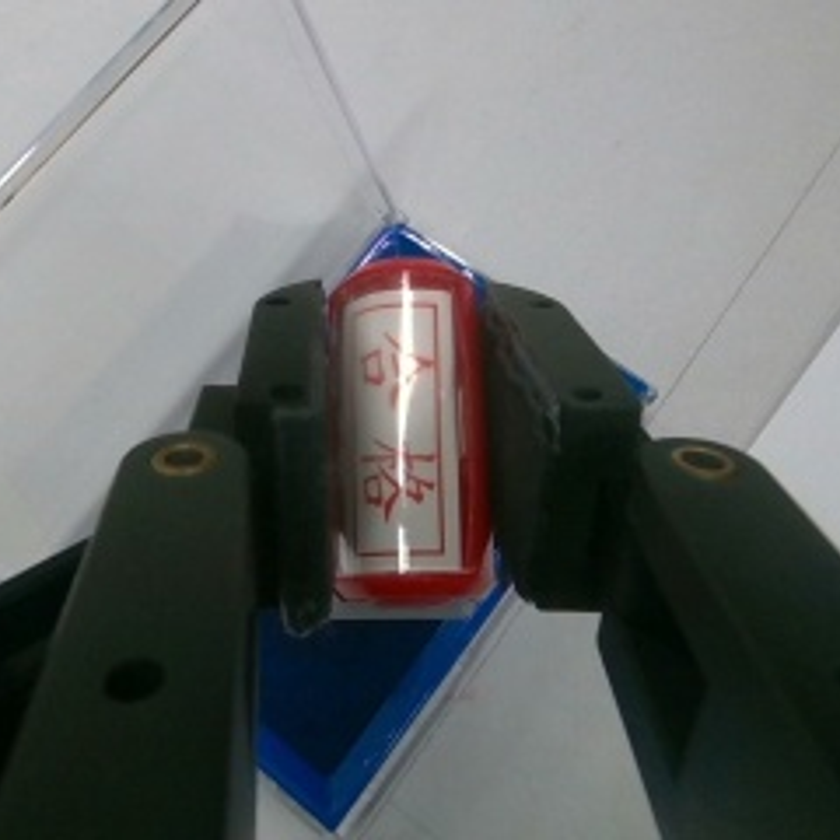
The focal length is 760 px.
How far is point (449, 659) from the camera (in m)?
0.179
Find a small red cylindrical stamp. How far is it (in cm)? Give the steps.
Location: (404, 306)
Edges: (406, 260), (415, 602)
Size in pixels = √((415 − 406)² + (602 − 260)²) = 342 px
True size ≈ 4.7 cm
Distance = focal length × true size ÷ size in pixels = 760 × 4.7 ÷ 342 = 10.4 cm
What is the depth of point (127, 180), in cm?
23.5
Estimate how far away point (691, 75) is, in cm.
23.3
